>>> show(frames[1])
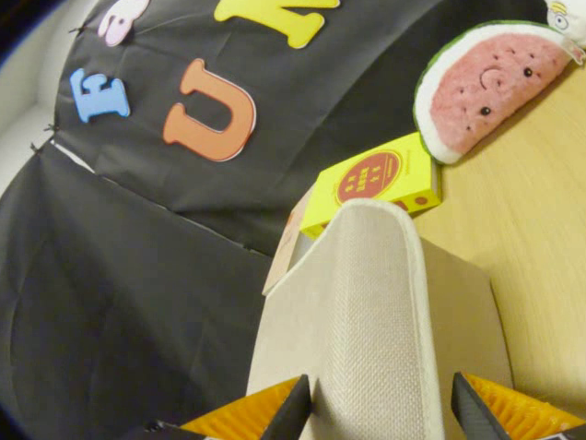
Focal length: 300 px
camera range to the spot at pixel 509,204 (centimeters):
26.6
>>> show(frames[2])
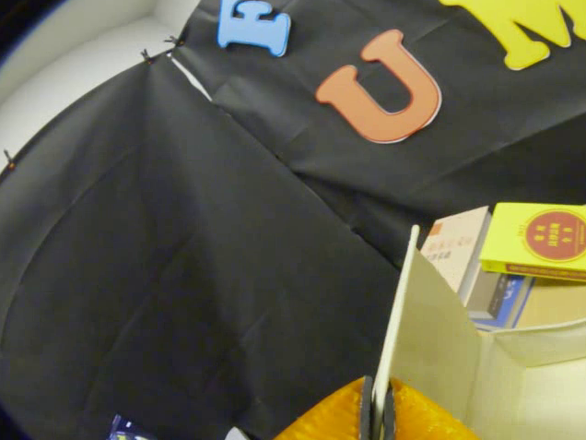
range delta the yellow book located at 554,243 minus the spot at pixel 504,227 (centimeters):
-9.5
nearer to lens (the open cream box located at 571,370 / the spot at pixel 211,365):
open cream box located at 571,370
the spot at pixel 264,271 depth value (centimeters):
88.6
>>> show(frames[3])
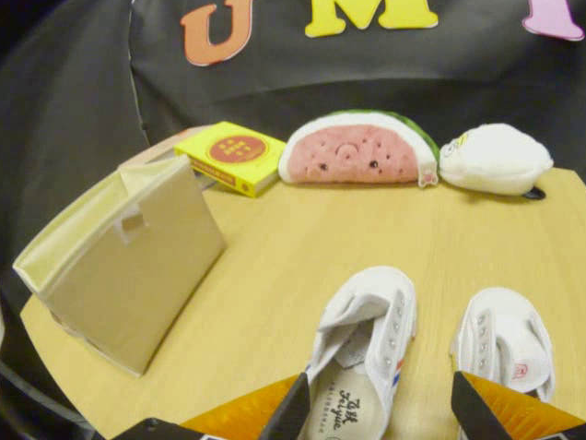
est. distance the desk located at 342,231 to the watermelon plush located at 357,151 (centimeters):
17.1
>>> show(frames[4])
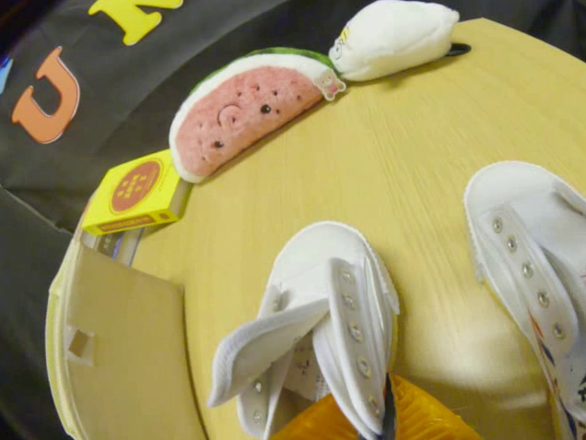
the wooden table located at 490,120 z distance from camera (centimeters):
23.7
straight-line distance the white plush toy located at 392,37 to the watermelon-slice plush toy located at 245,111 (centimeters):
22.7
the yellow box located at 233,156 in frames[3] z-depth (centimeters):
62.2
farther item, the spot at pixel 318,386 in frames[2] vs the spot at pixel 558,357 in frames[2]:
spot at pixel 318,386 in frames[2]
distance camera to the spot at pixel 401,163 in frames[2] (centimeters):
78.7
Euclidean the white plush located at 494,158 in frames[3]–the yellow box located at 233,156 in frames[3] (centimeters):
50.1
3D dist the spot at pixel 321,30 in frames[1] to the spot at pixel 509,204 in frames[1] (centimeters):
60.7
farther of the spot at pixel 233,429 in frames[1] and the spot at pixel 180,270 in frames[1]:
spot at pixel 180,270 in frames[1]
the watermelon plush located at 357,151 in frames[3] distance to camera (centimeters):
48.2
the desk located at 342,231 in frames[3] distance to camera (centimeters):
41.7
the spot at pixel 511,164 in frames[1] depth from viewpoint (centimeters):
29.2
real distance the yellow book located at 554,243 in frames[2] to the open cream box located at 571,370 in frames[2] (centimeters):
25.6
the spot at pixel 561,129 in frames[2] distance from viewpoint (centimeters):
43.9
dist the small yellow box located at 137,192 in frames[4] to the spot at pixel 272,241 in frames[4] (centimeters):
36.0
